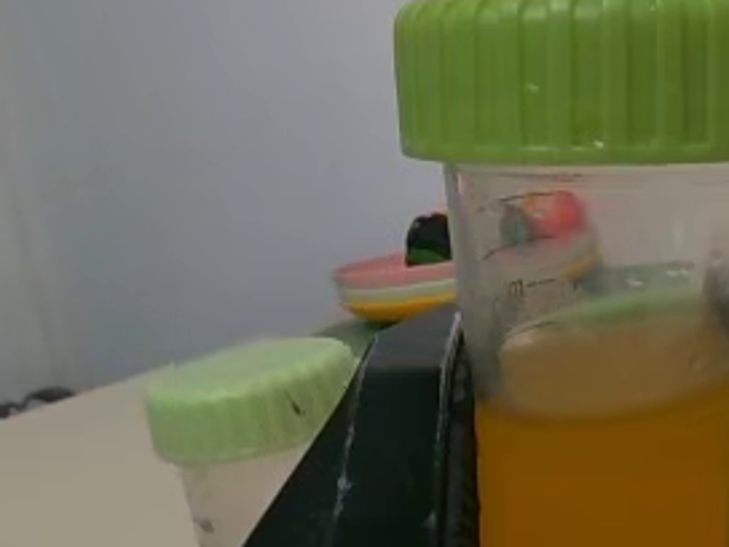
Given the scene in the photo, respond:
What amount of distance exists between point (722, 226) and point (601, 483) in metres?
0.02

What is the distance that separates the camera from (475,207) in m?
0.08

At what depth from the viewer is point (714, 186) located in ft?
0.24

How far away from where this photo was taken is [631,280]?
7.5 centimetres

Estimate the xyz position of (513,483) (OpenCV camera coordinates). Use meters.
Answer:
(0.012, 0.016, 0.081)

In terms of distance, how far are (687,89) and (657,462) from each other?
0.03 meters

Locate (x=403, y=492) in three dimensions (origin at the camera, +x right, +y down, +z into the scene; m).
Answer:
(0.003, 0.014, 0.066)

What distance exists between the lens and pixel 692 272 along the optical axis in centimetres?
7.4

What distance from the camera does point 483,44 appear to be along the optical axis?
72 mm

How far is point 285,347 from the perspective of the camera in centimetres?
19.0

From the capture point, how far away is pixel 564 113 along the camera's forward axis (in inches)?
2.75

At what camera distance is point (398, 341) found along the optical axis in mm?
85

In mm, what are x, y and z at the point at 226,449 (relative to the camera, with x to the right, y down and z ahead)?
(-21, 27, 170)

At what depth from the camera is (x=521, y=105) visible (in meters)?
0.07

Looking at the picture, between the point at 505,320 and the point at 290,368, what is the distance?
101mm
